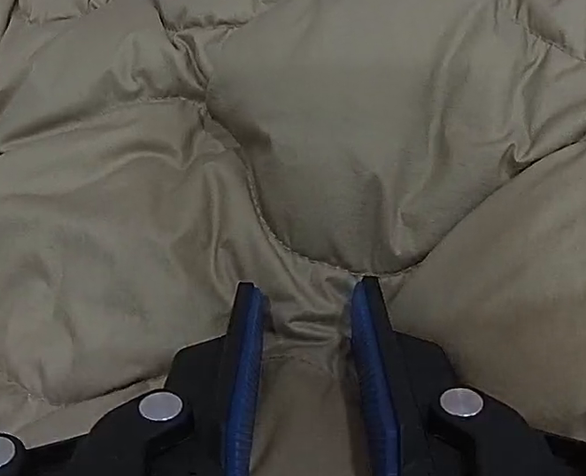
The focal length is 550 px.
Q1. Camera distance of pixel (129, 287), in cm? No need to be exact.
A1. The camera is 13 centimeters from pixel (129, 287).

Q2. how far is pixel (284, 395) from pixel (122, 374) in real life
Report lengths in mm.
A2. Just about 40 millimeters.

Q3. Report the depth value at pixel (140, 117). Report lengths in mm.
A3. Roughly 148 millimeters from the viewpoint.

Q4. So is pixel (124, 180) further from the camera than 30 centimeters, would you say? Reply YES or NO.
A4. NO

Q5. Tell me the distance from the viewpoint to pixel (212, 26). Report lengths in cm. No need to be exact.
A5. 15 centimeters, roughly.

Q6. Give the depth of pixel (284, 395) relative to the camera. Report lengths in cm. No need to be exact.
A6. Somewhere near 11 centimeters.

